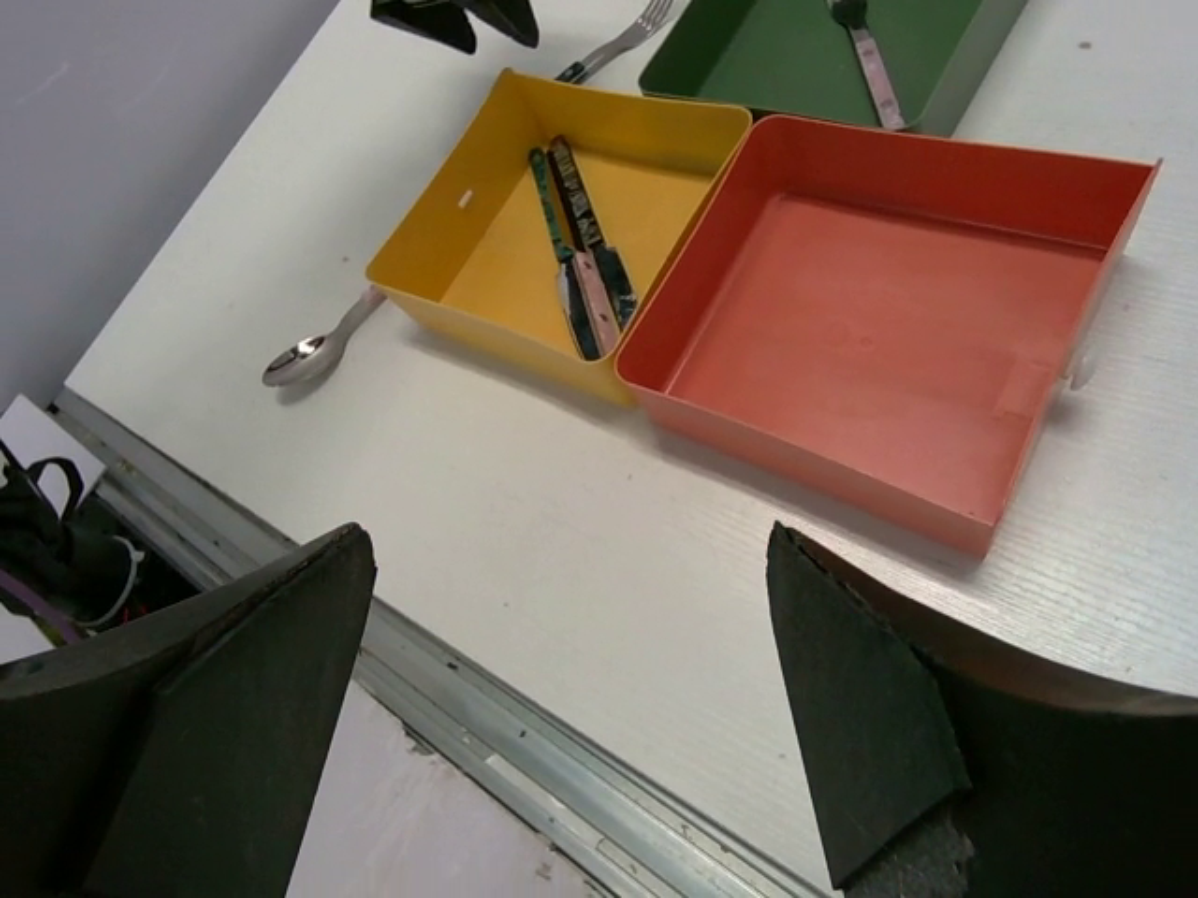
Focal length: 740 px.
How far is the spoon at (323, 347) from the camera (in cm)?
54.8
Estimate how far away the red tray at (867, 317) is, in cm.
37.7
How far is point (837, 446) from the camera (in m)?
0.387
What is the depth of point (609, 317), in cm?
46.5
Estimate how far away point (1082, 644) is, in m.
0.314
